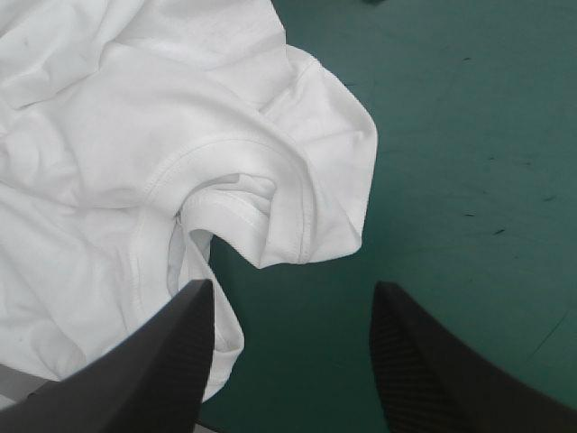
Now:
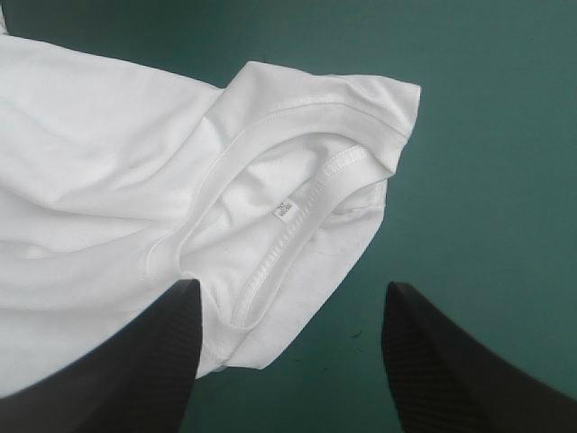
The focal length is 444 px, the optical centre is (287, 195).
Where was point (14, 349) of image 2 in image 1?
[160, 134]
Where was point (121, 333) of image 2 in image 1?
on the gripper
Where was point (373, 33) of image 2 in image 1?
out of view
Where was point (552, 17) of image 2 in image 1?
out of view
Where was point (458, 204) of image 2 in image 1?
out of view
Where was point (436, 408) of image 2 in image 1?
on the gripper
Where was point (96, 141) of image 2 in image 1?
out of view
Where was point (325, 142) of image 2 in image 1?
out of view
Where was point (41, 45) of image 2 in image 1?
out of view
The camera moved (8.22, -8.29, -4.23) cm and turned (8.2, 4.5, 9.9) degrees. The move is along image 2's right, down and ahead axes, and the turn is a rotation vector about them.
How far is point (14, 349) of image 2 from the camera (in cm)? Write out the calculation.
Match in image 1: (160, 134)
Lens distortion: small
Without the rotation = (160, 134) rotated by (-8.2, -4.5, -9.9) degrees = (119, 223)
Parallax in y = 223 - 349 = -126 px
Pixels from centre = 223 - 195 = 28 px
Depth = (focal length · move down - pixels from centre · move ahead) / parallax = (444 · (-8.29) - 28 · (-4.23)) / (-126) = (-3680.76 - (-118.44)) / (-126) = -3562.32 / (-126) = 28.3 cm
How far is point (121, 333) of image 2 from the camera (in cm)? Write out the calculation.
Match in image 1: it moves with the camera, so can't triangulate
Estimated depth ≈ 9.0 cm
